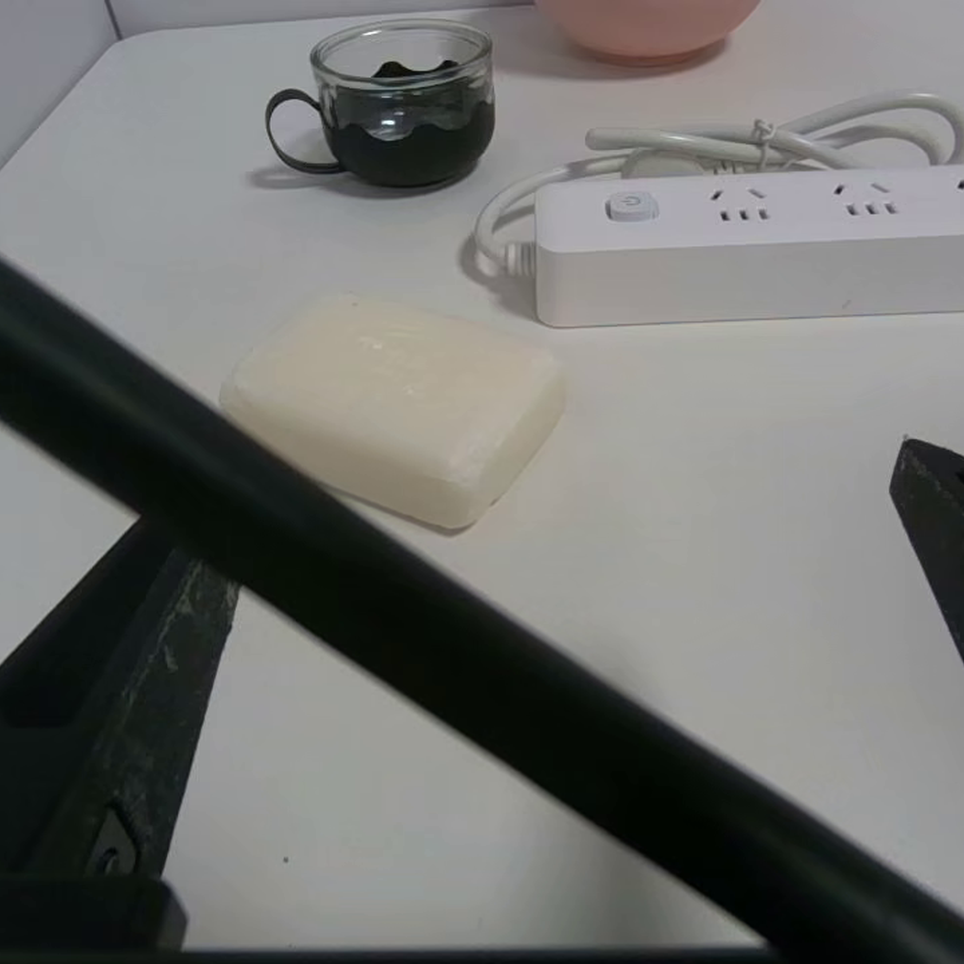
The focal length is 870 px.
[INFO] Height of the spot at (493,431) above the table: 2.1 centimeters
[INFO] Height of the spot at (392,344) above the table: 2.5 centimeters
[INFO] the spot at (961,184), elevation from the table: 3.2 centimeters
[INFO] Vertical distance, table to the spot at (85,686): 11.0 centimeters
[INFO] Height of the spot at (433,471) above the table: 2.0 centimeters
